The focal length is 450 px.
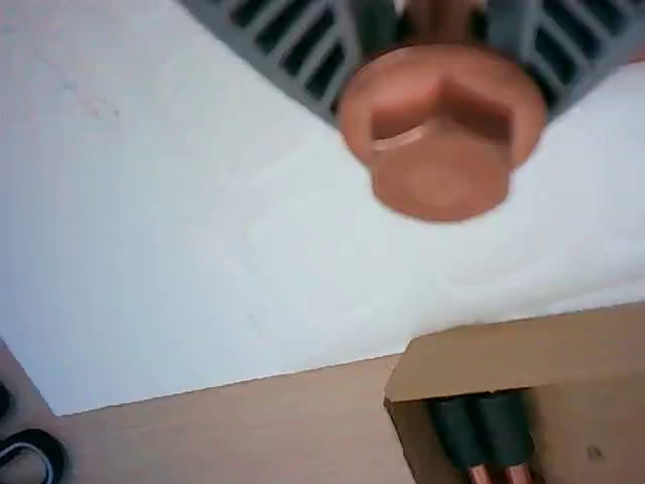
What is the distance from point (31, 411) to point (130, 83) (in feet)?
0.626

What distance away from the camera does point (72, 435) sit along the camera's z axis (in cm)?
25.8

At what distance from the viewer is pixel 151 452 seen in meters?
0.263

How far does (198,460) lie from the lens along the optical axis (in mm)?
261

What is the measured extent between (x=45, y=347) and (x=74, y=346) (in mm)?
15

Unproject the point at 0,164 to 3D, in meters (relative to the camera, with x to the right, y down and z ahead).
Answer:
(-0.168, -0.040, 0.238)

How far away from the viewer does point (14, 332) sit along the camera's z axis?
24.7cm

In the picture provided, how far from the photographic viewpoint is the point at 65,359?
25.2 centimetres

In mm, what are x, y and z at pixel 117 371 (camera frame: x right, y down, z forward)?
(-114, 72, 255)

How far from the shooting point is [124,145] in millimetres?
235

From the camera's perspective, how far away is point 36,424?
0.257m

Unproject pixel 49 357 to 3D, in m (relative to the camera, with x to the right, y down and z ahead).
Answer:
(-0.149, 0.063, 0.250)

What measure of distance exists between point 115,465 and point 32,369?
70 mm

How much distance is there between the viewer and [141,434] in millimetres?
263

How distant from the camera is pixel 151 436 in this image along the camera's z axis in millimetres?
264
